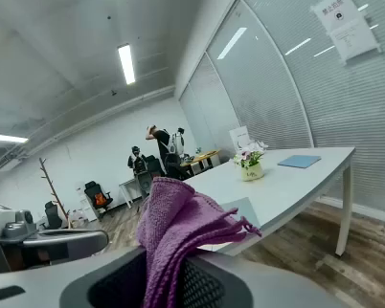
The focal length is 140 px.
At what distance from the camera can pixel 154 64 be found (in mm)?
3621

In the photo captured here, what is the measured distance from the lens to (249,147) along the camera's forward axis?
2.558ft

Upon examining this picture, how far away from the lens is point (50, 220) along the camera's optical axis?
273.0 centimetres

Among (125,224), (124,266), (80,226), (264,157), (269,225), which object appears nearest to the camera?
(124,266)

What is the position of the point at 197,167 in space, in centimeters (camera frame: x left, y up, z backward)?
(-13.9, -34.9, -372.6)

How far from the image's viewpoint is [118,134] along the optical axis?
13.683 ft

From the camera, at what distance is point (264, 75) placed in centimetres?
157.4

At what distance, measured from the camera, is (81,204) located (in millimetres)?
3409

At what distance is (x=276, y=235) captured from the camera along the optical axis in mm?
1188

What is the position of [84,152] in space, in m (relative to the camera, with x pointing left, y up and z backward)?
(3.399, 0.158, -3.801)

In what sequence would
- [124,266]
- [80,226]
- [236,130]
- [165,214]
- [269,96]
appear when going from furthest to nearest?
1. [80,226]
2. [269,96]
3. [236,130]
4. [165,214]
5. [124,266]

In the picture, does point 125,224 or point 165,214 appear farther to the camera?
point 125,224

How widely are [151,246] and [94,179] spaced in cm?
477.6

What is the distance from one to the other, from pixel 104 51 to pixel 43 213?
5182mm

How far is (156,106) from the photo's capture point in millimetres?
4596

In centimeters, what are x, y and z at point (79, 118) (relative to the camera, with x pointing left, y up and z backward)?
(339.5, 122.5, -362.0)

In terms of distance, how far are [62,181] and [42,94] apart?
2.75m

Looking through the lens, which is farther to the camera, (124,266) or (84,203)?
(84,203)

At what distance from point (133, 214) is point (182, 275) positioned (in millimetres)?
3620

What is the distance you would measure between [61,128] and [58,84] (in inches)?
64.27

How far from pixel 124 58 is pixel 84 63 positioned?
45.19 inches

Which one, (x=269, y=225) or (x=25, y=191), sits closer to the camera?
(x=269, y=225)

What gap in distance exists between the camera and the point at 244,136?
4.573 ft
